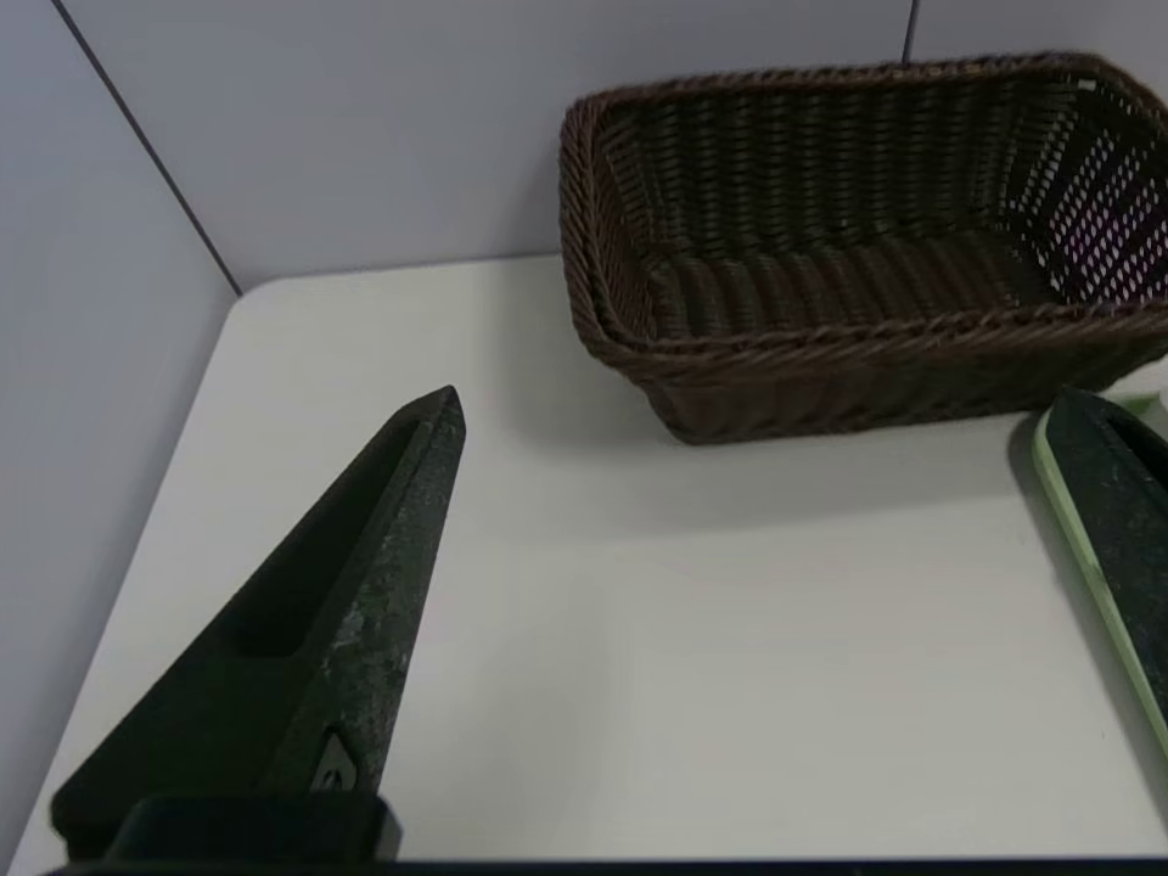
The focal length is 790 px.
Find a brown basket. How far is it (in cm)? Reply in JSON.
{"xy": [905, 241], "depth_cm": 47.1}
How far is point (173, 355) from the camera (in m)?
0.426
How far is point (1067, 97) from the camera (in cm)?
42.2
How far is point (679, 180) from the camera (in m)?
0.438
